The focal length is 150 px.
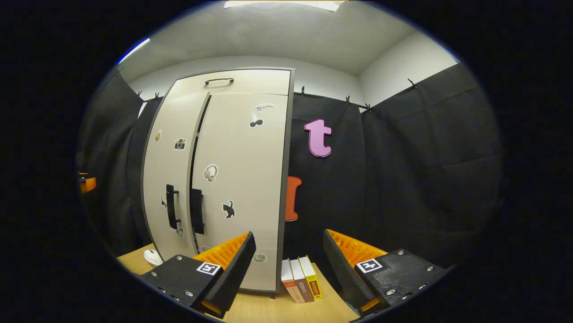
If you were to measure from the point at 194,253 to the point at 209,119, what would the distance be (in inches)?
18.10

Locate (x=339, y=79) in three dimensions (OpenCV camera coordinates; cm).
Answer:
(84.9, -158.1, 181.0)

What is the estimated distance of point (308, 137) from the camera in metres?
1.05

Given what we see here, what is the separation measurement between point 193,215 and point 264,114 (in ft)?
1.24

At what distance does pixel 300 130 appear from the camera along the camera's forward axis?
1.05 meters

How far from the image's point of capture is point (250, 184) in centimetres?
36.1

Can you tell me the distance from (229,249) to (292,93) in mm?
486

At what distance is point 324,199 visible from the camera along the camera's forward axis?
3.141 ft

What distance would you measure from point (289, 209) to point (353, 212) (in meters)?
0.49

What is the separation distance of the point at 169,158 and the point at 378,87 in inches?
95.42

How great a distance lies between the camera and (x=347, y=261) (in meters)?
0.08

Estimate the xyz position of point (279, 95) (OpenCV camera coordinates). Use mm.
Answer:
(-28, -259, 414)

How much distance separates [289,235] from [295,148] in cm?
71.2

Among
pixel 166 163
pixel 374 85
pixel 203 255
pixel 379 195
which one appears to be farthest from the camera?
pixel 374 85

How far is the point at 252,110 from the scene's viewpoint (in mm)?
392

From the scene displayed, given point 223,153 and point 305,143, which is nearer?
point 223,153

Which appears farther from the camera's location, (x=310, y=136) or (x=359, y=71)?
(x=359, y=71)

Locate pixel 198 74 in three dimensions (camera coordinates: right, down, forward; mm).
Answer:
(-386, -439, 391)

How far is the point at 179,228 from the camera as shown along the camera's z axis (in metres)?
0.27

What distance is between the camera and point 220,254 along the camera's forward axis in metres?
0.09

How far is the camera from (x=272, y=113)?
0.40 m

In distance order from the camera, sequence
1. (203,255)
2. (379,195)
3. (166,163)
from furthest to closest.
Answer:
(379,195), (166,163), (203,255)

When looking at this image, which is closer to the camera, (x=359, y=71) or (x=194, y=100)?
(x=194, y=100)
